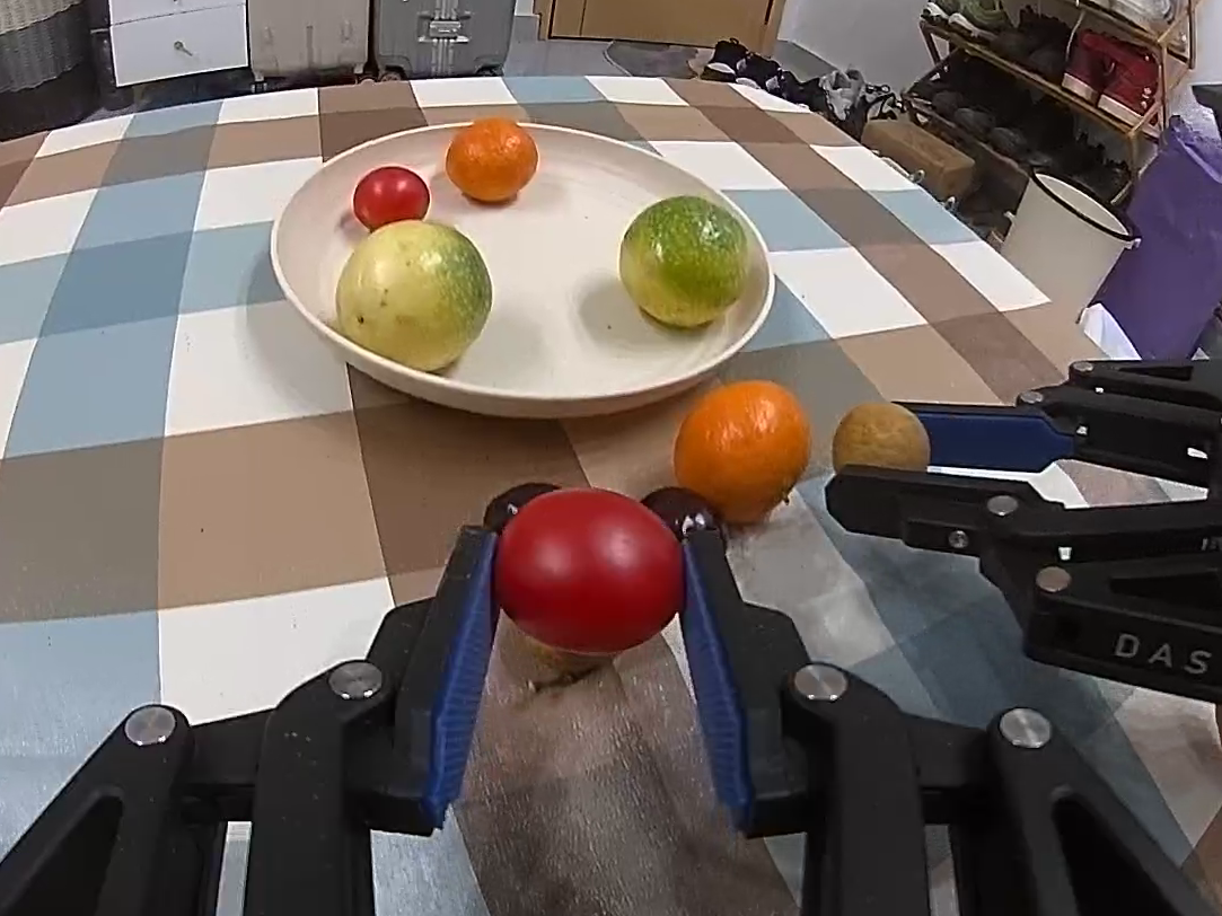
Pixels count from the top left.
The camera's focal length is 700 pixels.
(1) Is the sign of range_to(the orange @ <748, 438>) minus range_to(the red tomato @ <585, 565>) positive or negative?
Solution: Positive
(2) Suppose the orange @ <748, 438> and the red tomato @ <585, 565> were aligned directly in front of the lens, one behind the other. Which would hide the other, the red tomato @ <585, 565> or the orange @ <748, 438>?
Solution: The red tomato
